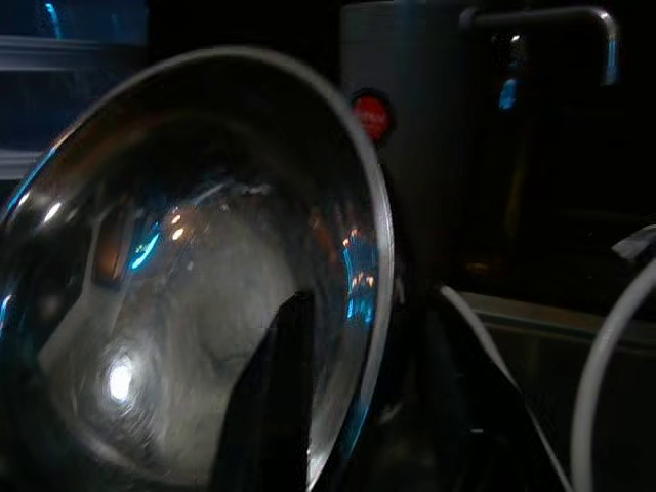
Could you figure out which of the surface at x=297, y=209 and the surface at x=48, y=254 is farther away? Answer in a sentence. The surface at x=48, y=254 is farther.
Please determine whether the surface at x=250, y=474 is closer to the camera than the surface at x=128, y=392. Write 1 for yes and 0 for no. 1
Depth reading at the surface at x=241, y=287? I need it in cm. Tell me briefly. 14.2 centimeters or so.
